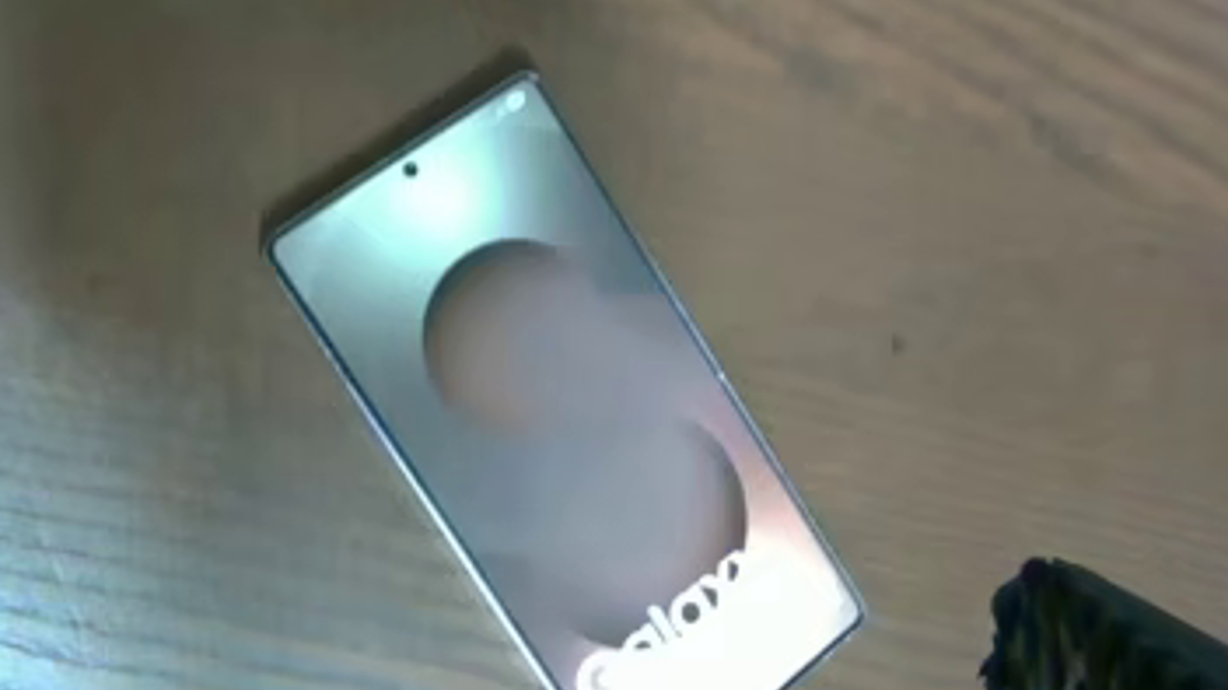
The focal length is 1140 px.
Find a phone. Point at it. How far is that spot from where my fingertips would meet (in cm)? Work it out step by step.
Where the fingertips would meet: pixel (440, 628), depth: about 9.5 cm
Phone: pixel (568, 436), depth: about 26.6 cm
Ahead = object depth - fingertip depth = 26.6 - 9.5 = 17.1 cm
Right of the fingertips: about 2.8 cm
Down from the fingertips: about 1.5 cm
Straight-line distance = sqrt(ahead^2 + right^2 + down^2) = sqrt(17.1^2 + 2.8^2 + 1.5^2) = 17.4 cm
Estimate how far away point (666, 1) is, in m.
0.294
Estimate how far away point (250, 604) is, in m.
0.252
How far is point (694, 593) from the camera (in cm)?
27.1
